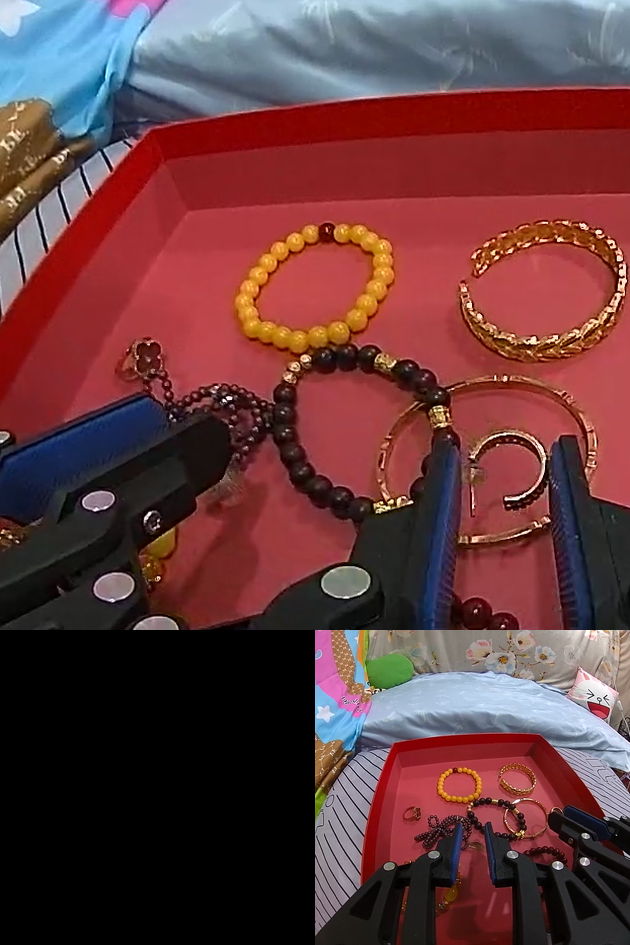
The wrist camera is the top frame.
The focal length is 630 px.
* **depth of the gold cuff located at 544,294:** 7.8 in
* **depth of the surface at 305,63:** 15.2 in
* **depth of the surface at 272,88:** 16.1 in
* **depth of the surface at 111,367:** 9.7 in
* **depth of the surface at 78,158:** 17.6 in
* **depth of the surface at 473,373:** 7.4 in
